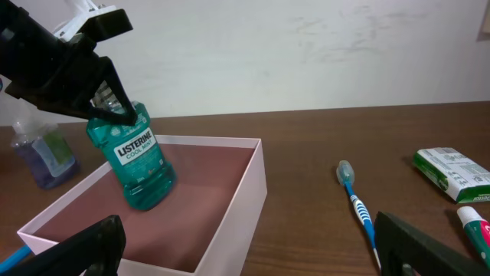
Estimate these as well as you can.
Would the mouthwash bottle at (126,142) remain out ahead of the end effector after it moves 0.42m forward? Return a boolean.

false

how much do we shift the wrist sideways to center the fingers on the box at (458,175)
Answer in m.

right by 0.266m

How far laterally do the gripper fingers have to travel to be aligned with the toothbrush at (344,169)? Answer in m.

right by 0.146m

I'm aiming for the mouthwash bottle at (126,142): left or right from here?

left

How far does the arm still need to advance before the fingertips are even with the toothbrush at (344,169)? Answer in m.

0.236m

Report the depth value at the box at (458,175). Answer in m.

0.305m

